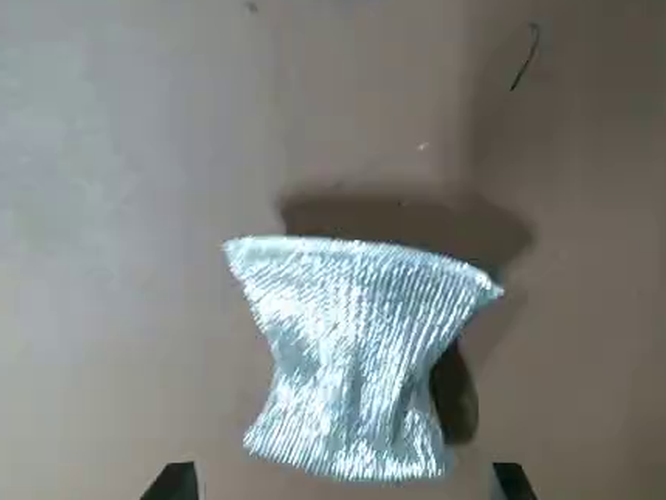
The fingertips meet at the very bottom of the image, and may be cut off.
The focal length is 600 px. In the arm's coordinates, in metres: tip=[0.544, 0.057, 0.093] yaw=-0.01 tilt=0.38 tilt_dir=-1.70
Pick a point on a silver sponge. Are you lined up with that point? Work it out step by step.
Silver sponge: at (357, 318)
Spot straight below the gripper: (366, 333)
Error right in the picture: about -0.003 m
Error up in the picture: about 0.006 m
Picture right, in the arm's axes = (cos(yaw), sin(yaw)) = (cos(-0.01), sin(-0.01)) = (1.000, -0.010)
Picture up, in the arm's axes = (-sin(yaw), cos(yaw)) = (0.010, 1.000)
Move = error right * picture right + error up * picture up = -0.003 * (1.000, -0.010) + 0.006 * (0.010, 1.000) = (-0.003, 0.006) m
Goal = tip + move = (0.544, 0.057) + (-0.003, 0.006) = (0.541, 0.063) m
Distance to move = sqrt((-0.003)^2 + 0.006^2) = 0.007 m
Lined up (within 0.02 m)? 0.007 < 0.02, so yes
